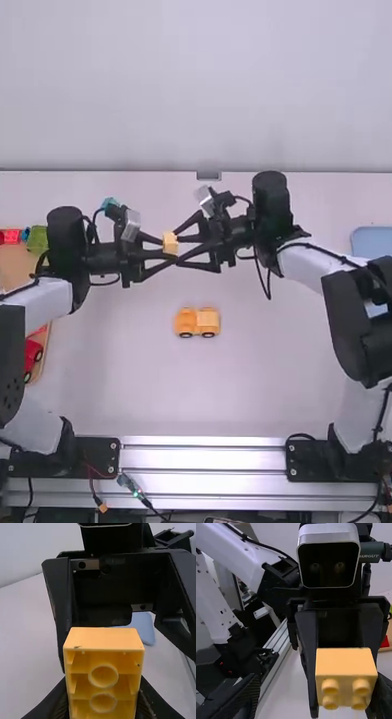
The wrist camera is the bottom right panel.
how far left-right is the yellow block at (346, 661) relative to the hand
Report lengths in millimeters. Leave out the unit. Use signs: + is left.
-18
